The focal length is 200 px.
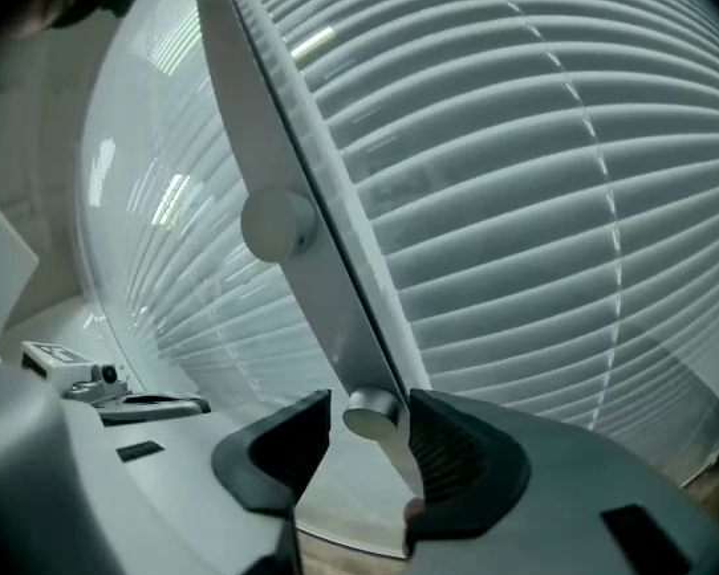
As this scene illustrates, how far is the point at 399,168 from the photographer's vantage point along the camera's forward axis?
0.108 metres

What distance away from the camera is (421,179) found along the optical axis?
106mm

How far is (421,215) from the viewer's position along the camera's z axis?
113 mm

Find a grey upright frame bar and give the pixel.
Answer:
(259, 126)

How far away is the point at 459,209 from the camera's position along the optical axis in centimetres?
10.6

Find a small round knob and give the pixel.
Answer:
(374, 412)
